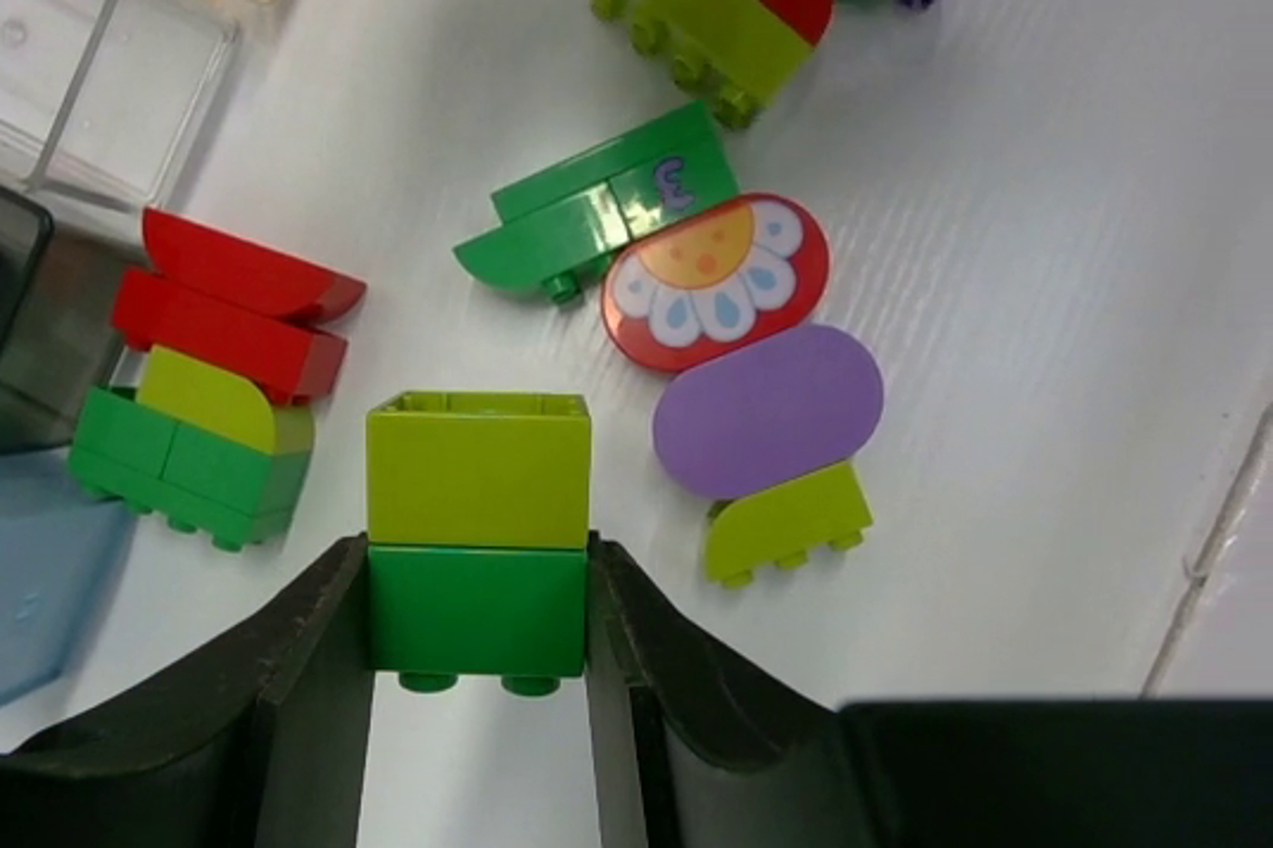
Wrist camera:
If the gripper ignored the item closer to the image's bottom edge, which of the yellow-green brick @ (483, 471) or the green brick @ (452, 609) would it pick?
The yellow-green brick.

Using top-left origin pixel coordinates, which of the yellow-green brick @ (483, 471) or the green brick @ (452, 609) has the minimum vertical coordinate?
The yellow-green brick.

